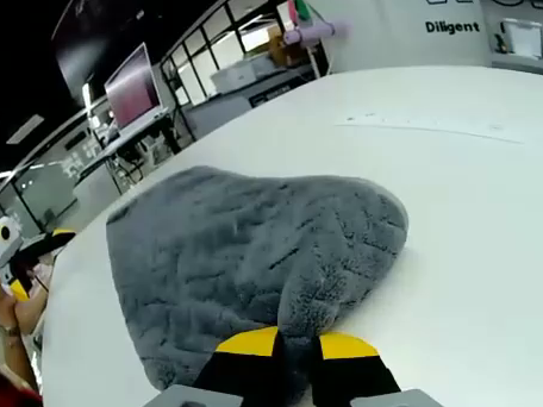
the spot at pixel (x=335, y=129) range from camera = 0.37 m
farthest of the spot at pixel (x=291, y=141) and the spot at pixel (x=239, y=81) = the spot at pixel (x=239, y=81)
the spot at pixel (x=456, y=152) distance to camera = 0.21 m
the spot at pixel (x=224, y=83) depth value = 2.26 m
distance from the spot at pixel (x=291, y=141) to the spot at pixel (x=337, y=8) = 2.53 m
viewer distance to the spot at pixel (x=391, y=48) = 1.95 m
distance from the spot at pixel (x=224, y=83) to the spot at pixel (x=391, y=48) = 1.70 m
